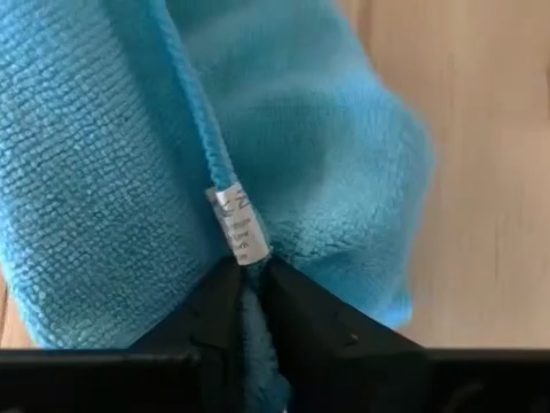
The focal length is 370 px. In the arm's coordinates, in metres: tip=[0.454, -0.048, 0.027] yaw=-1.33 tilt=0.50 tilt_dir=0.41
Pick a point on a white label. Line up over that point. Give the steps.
White label: at (242, 224)
Where the gripper would land: (257, 271)
Error right in the picture ≈ -0.004 m
Error up in the picture ≈ 0.013 m
Picture right, in the arm's axes = (cos(yaw), sin(yaw)) = (cos(-1.33), sin(-1.33)) = (0.238, -0.971)
Picture up, in the arm's axes = (-sin(yaw), cos(yaw)) = (0.971, 0.238)
Move = error right · picture right + error up · picture up = -0.004 · (0.238, -0.971) + 0.013 · (0.971, 0.238) = (0.012, 0.007) m
Goal = tip + move = (0.454, -0.048) + (0.012, 0.007) = (0.466, -0.041) m
Distance to move = √(0.012² + 0.007²) = 0.014 m
Already lined up (within 0.02 m)? 0.014 < 0.02, so yes
